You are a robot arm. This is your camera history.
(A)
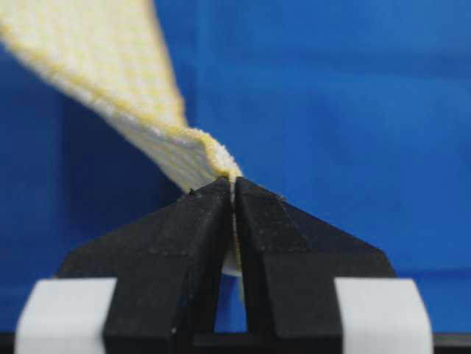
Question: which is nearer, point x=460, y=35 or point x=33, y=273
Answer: point x=33, y=273

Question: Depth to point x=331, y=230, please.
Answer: around 4.2 inches

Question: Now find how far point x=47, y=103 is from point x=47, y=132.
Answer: around 0.8 inches

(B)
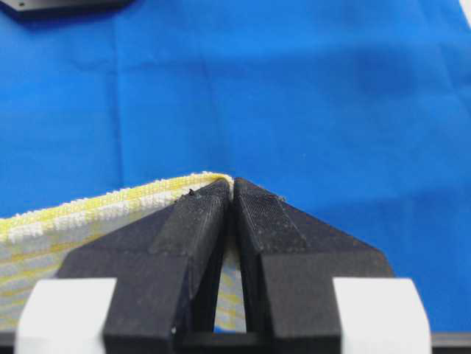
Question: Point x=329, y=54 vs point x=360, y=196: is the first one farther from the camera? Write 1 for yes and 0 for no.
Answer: 1

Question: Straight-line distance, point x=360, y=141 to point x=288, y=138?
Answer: around 2.0 inches

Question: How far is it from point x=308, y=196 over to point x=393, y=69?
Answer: around 5.4 inches

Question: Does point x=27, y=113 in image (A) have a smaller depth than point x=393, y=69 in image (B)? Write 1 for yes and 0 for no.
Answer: 1

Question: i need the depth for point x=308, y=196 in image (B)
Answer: around 12.5 inches

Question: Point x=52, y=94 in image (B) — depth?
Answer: around 14.4 inches

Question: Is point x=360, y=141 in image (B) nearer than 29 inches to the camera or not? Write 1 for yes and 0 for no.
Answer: 1

